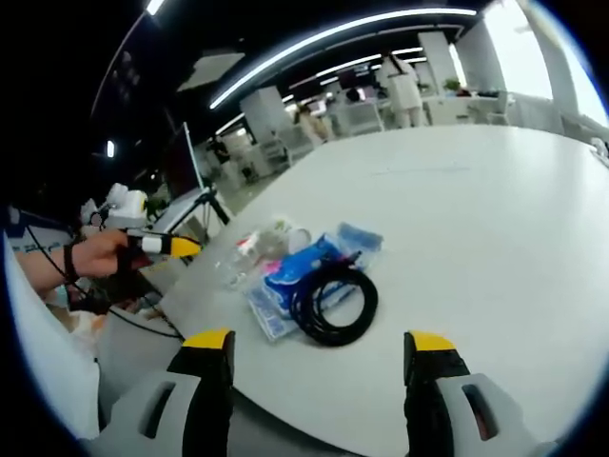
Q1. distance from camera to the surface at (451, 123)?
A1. 211.0 centimeters

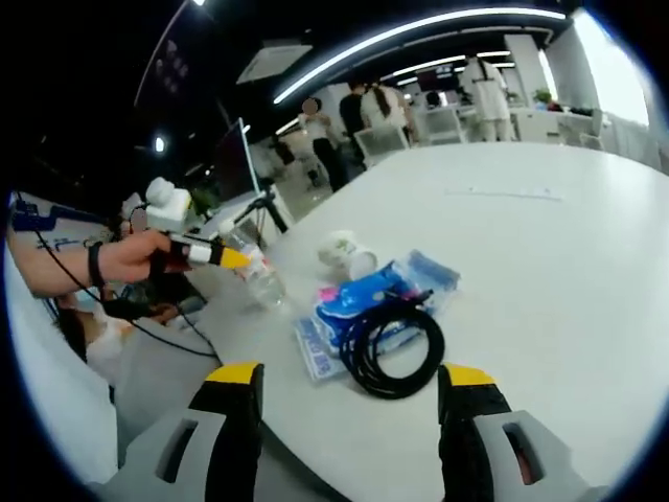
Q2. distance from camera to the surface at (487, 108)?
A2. 160.3 centimeters

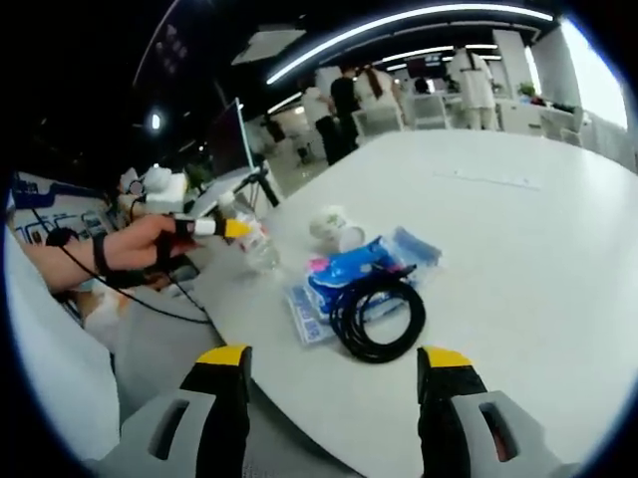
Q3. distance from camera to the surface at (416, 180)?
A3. 48.2 centimeters

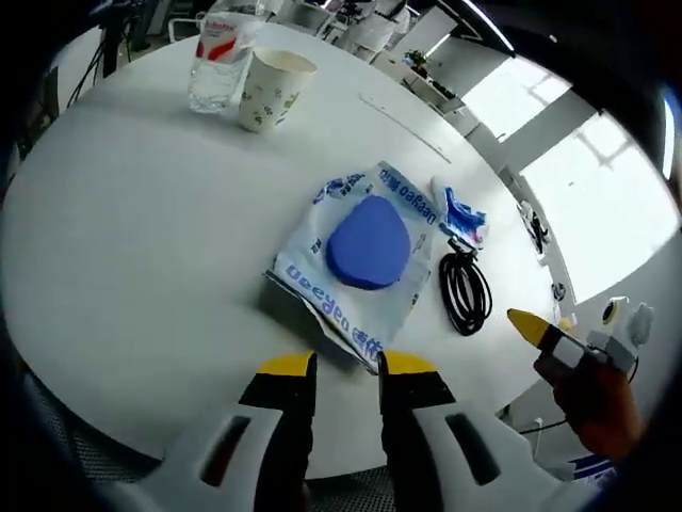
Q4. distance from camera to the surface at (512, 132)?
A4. 232.0 centimeters

